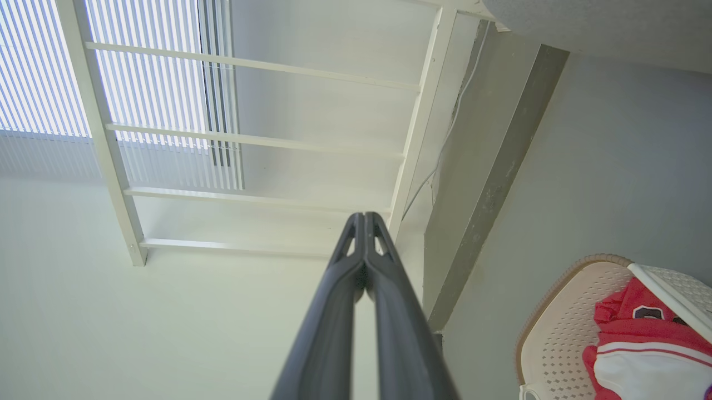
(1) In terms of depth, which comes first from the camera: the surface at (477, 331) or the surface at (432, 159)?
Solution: the surface at (477, 331)
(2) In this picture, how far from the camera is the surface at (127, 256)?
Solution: 0.877 m
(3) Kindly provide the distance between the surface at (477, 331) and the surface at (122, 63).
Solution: 1.193 m
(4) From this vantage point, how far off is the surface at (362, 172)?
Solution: 1.029 m
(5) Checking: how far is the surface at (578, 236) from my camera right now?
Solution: 0.495 m
